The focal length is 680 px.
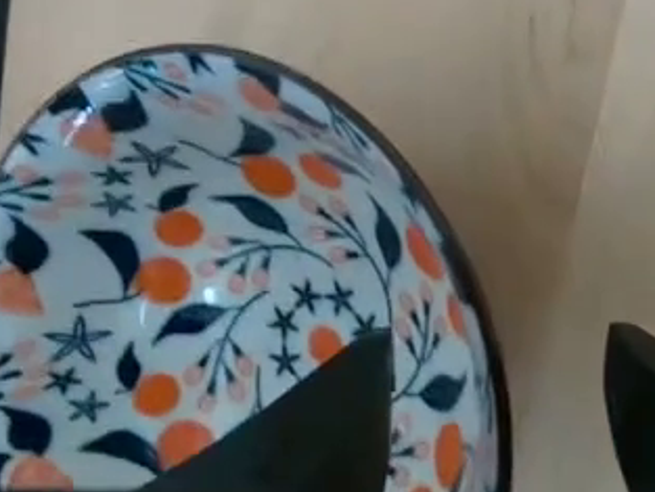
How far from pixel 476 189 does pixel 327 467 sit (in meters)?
0.099

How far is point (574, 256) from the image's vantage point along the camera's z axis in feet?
0.463

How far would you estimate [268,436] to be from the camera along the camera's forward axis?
71 millimetres

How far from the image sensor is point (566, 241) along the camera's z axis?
14.2 centimetres

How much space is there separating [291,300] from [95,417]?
0.170 feet

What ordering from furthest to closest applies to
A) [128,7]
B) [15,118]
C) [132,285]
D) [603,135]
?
[15,118], [128,7], [132,285], [603,135]

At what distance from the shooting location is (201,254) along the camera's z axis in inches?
6.42

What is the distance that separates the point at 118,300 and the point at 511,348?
91 millimetres

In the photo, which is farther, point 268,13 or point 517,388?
point 268,13

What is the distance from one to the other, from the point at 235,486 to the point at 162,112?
91mm

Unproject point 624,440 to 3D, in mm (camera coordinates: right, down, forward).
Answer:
(42, 28, 91)

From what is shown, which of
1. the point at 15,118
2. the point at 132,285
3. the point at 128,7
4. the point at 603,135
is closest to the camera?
the point at 603,135

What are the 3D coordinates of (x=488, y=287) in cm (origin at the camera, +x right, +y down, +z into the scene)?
(3.7, 1.0, 15.4)

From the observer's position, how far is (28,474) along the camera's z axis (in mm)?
156

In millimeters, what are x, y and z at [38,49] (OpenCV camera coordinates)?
(-92, -64, 233)

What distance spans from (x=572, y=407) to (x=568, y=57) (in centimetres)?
7.6

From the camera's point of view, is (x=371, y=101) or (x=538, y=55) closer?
(x=538, y=55)

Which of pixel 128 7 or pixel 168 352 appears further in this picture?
pixel 128 7

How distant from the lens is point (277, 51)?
0.593 ft

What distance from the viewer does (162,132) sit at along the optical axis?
0.140m

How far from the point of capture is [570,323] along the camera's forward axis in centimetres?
14.3

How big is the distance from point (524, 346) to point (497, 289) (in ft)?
0.046

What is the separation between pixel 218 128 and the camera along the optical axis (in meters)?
0.138
